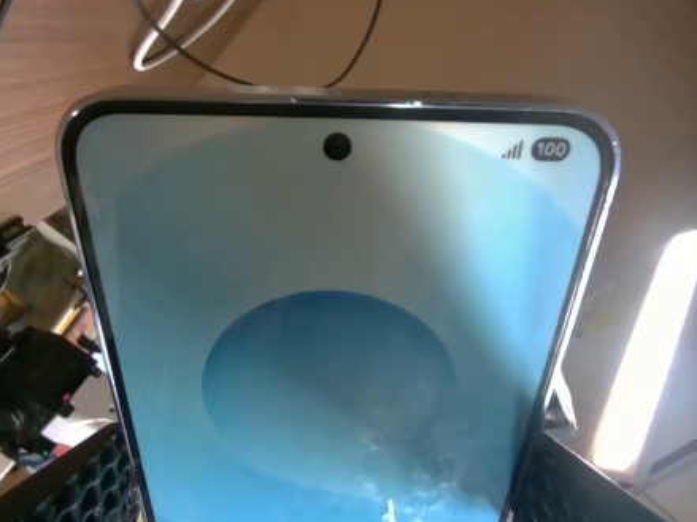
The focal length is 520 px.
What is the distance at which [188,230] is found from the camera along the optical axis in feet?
0.225

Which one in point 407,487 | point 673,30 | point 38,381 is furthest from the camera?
point 673,30

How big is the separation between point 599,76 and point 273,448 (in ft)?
2.845

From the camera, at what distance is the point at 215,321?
74 mm

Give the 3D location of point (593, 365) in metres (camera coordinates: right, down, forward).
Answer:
(0.958, 0.413, 2.041)

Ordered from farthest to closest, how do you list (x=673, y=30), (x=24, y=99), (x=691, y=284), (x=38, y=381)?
(x=691, y=284)
(x=673, y=30)
(x=38, y=381)
(x=24, y=99)

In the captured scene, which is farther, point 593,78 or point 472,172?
point 593,78

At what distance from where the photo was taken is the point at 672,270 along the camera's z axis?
1.892m

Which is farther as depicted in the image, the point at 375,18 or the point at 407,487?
the point at 375,18

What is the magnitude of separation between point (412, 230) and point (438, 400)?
29 millimetres

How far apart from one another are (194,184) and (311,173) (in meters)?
0.015

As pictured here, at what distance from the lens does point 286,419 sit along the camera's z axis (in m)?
0.082

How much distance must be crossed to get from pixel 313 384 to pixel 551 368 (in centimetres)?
3.7

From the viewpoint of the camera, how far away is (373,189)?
0.067 meters

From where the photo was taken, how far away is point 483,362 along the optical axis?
79mm

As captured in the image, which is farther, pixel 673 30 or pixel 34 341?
pixel 673 30

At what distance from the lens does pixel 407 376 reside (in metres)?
0.080

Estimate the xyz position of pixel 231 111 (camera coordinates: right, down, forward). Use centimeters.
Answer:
(-1.4, -1.8, 6.3)

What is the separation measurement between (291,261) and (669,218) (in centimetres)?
98.1

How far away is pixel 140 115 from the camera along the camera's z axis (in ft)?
0.206

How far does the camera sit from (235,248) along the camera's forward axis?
0.070 meters

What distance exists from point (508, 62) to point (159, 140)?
82.9 cm

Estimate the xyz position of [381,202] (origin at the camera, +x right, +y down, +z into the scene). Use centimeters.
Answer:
(0.4, -0.8, 6.8)
